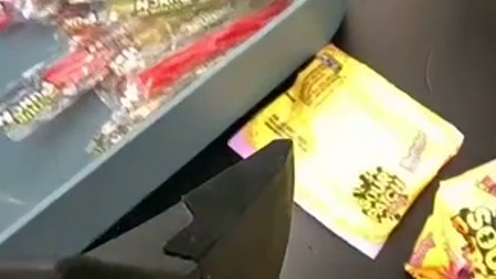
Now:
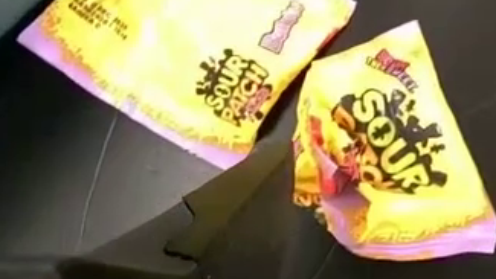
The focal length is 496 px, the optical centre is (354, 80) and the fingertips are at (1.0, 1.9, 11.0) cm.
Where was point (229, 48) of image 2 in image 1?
[380, 165]
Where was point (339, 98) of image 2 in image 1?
[458, 210]
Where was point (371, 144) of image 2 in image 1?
[479, 246]
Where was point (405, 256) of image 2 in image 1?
out of view
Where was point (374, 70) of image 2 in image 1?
[481, 191]
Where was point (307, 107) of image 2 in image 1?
[434, 215]
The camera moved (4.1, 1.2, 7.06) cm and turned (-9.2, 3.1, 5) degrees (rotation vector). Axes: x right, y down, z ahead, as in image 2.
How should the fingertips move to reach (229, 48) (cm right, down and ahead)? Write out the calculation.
In image 1: (380, 165)
Lens distortion: small
Corrected for the turn = (380, 165) rotated by (9.2, -3.1, -5) degrees = (357, 83)
Shift in x = 357 - 229 = 128 px
Pixels from centre = 357 - 354 = 3 px
Depth = (focal length × move right - pixels from centre × move ahead) / shift = (496 × 4.1 - 3 × 7.06) / 128 = (2033.6 - 21.18) / 128 = 2012.42 / 128 = 15.7 cm
Right of the camera = (x - centre x) × depth / focal length = (229 - 354) × 15.7 / 496 = -4.0 cm
Down from the camera = (y - centre y) × depth / focal length = (48 - 80) × 15.7 / 496 = -1.0 cm
From the fingertips = (right, down, depth) - fingertips = (-4.0, -1.0, 15.7) - (1.0, 1.9, 11.0) = (-5.0, -2.9, 4.7) cm
Between the fingers? no
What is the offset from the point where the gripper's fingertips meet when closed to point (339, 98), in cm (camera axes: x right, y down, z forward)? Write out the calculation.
In image 1: (458, 210)
Lens distortion: small
Corrected for the turn = (458, 210) rotated by (9.2, -3.1, -5) degrees = (435, 119)
Shift in x = 435 - 339 = 96 px
Pixels from centre = 435 - 354 = 81 px
Depth = (focal length × move right - pixels from centre × move ahead) / shift = (496 × 4.1 - 81 × 7.06) / 96 = (2033.6 - 571.86) / 96 = 1461.74 / 96 = 15.2 cm
Right of the camera = (x - centre x) × depth / focal length = (339 - 354) × 15.2 / 496 = -0.5 cm
Down from the camera = (y - centre y) × depth / focal length = (98 - 80) × 15.2 / 496 = 0.6 cm
From the fingertips = (right, down, depth) - fingertips = (-0.5, 0.6, 15.2) - (1.0, 1.9, 11.0) = (-1.5, -1.3, 4.2) cm
Between the fingers? no
